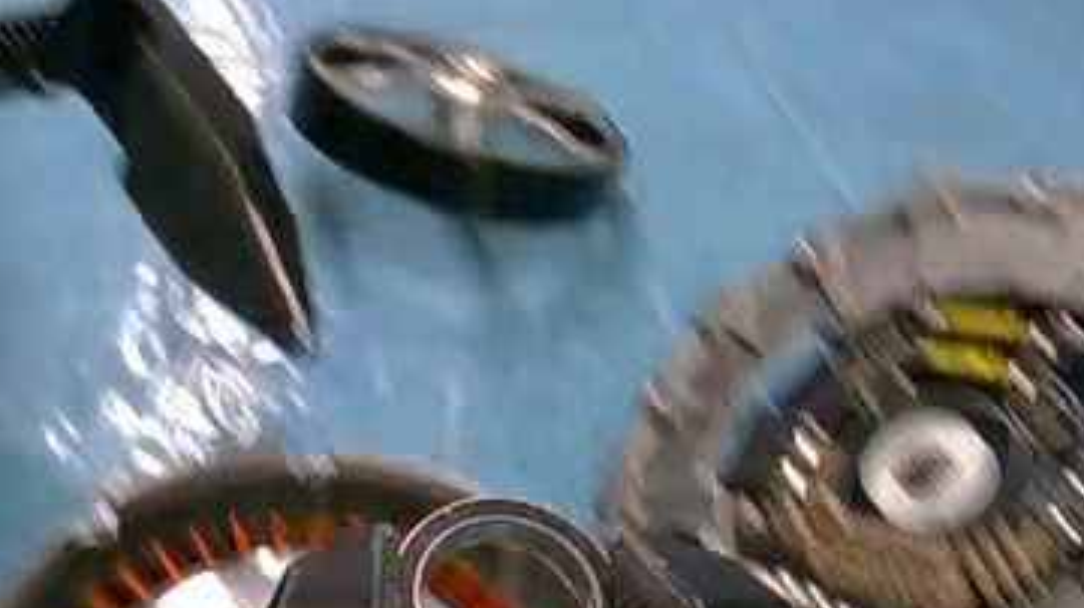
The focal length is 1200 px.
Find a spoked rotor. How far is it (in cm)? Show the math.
Position in the image: (462, 121)
Endpoints: (300, 65), (610, 192)
Apparent size = √((610 - 300)² + (192 - 65)²) = 335 px
True size ≈ 8.3 cm
Distance from the camera = focal length × true size / apparent size = 1200 × 8.3 / 335 = 29.7 cm
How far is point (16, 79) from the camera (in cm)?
19.7
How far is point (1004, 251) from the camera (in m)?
0.165
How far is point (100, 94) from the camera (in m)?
0.195
